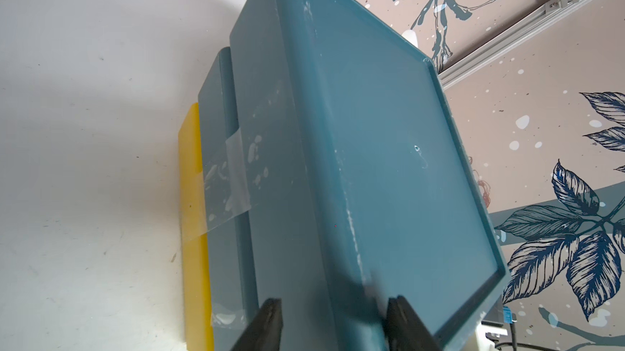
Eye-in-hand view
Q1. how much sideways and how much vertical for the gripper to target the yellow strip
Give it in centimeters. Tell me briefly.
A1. 10.5 centimetres left and 11.0 centimetres down should do it.

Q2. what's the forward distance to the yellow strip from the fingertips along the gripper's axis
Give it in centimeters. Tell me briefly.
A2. I'd say 4.9 centimetres.

